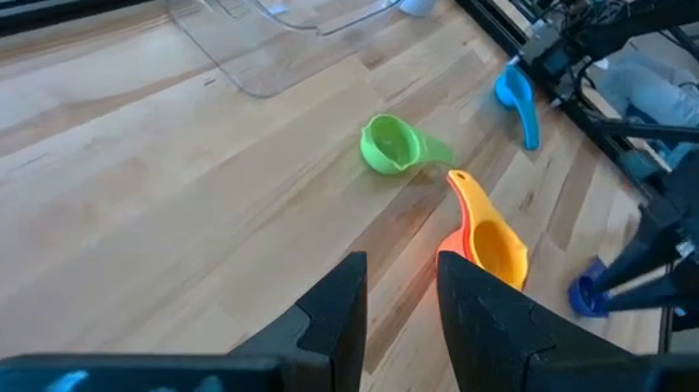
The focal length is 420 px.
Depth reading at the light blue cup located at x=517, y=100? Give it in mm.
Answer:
631
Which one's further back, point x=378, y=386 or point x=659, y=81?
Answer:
point x=659, y=81
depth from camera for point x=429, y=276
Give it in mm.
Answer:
424
